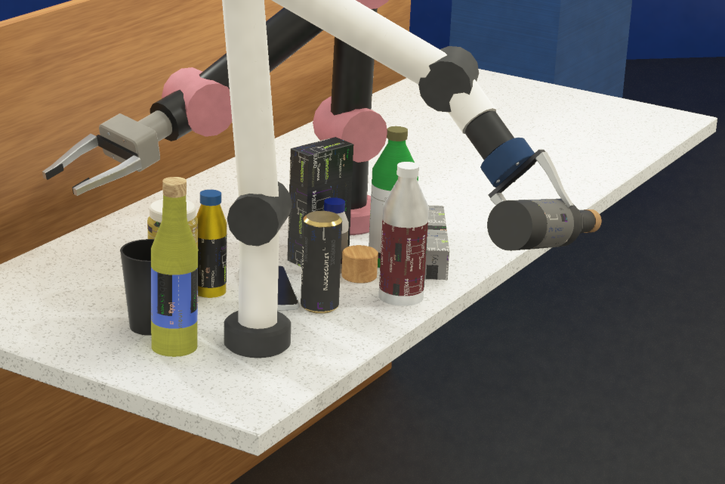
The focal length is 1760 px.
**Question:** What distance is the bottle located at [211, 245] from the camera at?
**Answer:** 2.42 m.

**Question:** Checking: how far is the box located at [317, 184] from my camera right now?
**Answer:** 2.53 m.

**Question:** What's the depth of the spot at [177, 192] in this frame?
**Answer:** 2.21 m.

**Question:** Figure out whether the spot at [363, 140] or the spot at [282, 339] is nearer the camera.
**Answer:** The spot at [282, 339].

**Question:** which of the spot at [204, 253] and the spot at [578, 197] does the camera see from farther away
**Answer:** The spot at [578, 197].

